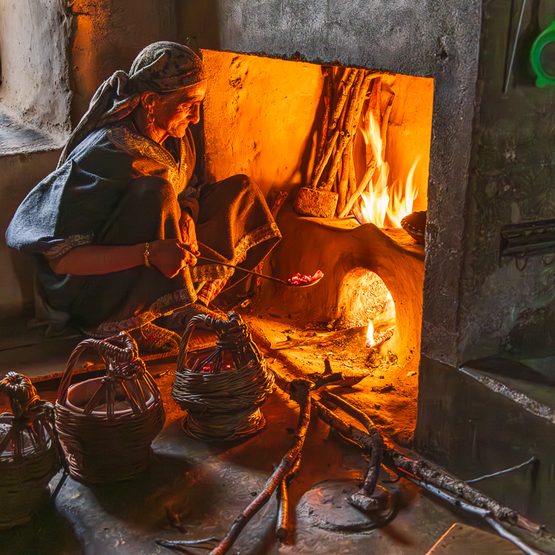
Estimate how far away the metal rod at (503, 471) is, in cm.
244.6
